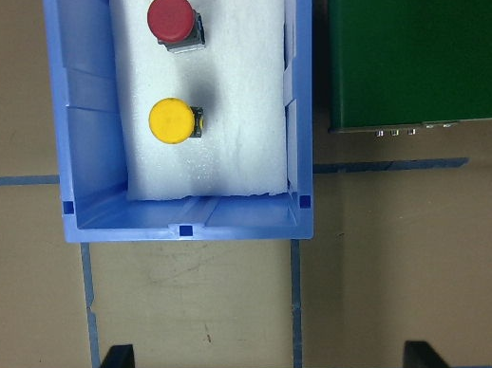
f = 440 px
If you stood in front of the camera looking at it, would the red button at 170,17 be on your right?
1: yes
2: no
1
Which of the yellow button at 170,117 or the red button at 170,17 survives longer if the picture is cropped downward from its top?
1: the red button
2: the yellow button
2
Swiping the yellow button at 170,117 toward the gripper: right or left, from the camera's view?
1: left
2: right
2
